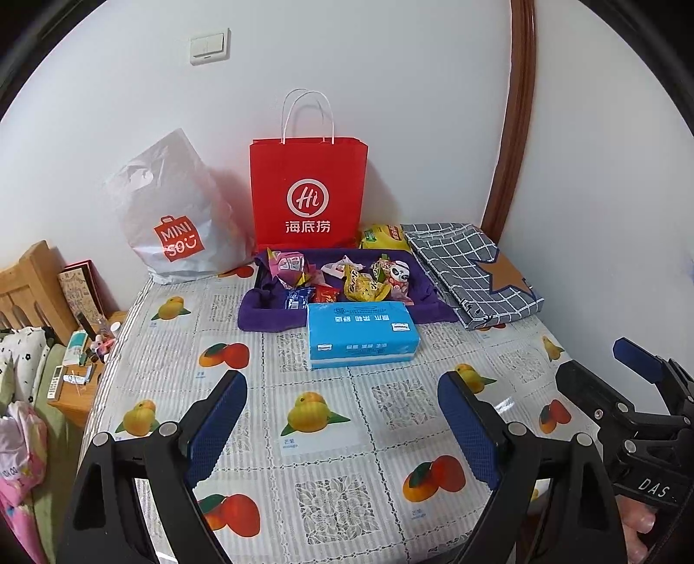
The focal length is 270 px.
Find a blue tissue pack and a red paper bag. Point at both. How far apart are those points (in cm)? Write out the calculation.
Blue tissue pack: pixel (348, 333), depth ≈ 36.0 cm
Red paper bag: pixel (307, 183), depth ≈ 49.2 cm
Gap in the image plane ≈ 29.0 cm
Depth gap = 49.2 - 36.0 = 13.2 cm
Total distance = √(gap in the image plane² + depth gap²) = √(29.0² + 13.2²) = 31.9 cm
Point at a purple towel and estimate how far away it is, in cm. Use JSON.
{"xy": [261, 312], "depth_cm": 41.3}
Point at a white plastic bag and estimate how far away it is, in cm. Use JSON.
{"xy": [177, 222], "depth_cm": 42.9}
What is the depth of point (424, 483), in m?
0.249
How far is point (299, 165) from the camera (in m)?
0.466
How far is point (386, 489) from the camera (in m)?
0.245
